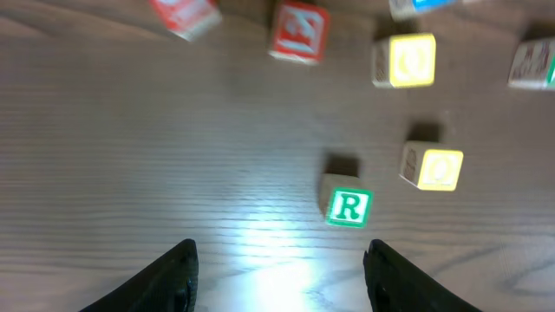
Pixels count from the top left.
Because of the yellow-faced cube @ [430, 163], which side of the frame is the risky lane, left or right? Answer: Right.
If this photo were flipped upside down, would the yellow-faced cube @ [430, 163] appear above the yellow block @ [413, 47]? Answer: Yes.
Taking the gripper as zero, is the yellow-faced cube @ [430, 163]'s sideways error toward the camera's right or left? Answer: Right.
